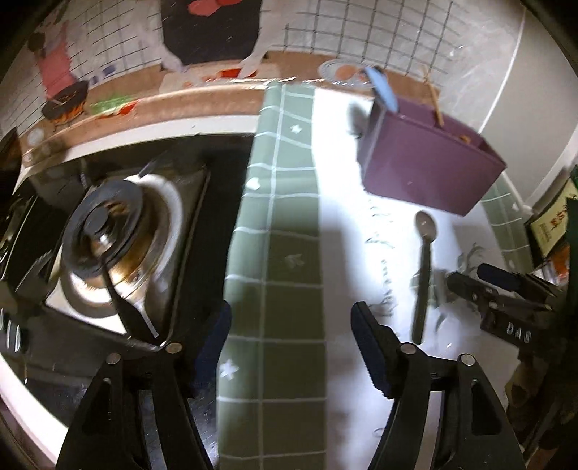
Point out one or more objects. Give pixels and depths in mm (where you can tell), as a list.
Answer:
- wall [361, 32]
- gas burner [105, 231]: 156 mm
- purple caddy [429, 169]: 199 mm
- steel hob [173, 202]: 208 mm
- wooden stick [435, 105]: 191 mm
- green checked cloth [278, 231]: 203 mm

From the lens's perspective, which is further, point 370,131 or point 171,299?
point 370,131

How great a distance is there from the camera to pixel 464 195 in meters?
0.217

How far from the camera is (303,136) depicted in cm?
27.7

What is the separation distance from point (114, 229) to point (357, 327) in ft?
0.727

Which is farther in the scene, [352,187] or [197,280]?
[352,187]

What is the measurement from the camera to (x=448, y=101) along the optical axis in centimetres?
27.1

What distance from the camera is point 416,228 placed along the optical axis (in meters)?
0.228

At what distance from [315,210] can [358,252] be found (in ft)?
0.198

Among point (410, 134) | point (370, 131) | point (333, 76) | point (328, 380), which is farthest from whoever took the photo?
point (333, 76)

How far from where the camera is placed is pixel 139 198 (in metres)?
0.173

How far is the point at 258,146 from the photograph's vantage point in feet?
0.827

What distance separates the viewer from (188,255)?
0.183 meters

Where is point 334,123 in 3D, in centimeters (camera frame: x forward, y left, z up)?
(29.6, -6.7, 18.2)

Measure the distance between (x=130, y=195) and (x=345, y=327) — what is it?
0.236m

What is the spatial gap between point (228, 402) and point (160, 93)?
449 mm

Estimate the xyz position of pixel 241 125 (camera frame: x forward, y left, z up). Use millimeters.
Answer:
(308, 76, 187)

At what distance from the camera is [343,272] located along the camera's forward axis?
0.637ft
